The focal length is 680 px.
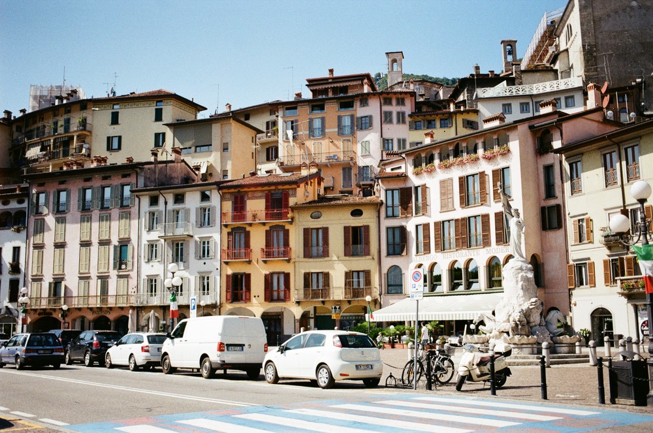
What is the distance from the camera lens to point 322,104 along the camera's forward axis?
65875mm

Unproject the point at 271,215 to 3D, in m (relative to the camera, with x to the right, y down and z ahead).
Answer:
(-4.19, -0.05, 52.22)

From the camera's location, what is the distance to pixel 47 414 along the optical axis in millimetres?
13633

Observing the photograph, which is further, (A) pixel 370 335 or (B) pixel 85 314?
(B) pixel 85 314

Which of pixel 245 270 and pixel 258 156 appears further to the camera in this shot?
pixel 258 156

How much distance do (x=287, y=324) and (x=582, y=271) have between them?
21.9 metres

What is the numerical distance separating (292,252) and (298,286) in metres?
2.61

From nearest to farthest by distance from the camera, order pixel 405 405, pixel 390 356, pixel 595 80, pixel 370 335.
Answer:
pixel 405 405 → pixel 390 356 → pixel 370 335 → pixel 595 80

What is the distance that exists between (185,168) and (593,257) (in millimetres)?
36361

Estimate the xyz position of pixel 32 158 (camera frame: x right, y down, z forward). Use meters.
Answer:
(-32.94, -6.51, 76.12)

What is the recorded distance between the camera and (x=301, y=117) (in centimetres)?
6606

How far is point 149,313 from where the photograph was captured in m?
54.6

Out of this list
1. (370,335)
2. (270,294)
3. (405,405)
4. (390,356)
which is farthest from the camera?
(270,294)

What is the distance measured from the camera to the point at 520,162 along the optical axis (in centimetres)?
4228

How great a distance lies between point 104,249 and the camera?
57500mm

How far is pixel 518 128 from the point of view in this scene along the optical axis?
4275 centimetres

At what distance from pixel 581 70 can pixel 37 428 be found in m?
60.1

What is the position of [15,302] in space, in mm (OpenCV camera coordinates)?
(-27603, 7647, 60312)

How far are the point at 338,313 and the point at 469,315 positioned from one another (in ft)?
42.1

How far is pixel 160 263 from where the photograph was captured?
5494 cm

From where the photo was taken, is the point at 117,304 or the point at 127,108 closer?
the point at 117,304

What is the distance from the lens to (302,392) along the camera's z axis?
17.2m

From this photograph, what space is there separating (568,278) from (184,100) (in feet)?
152
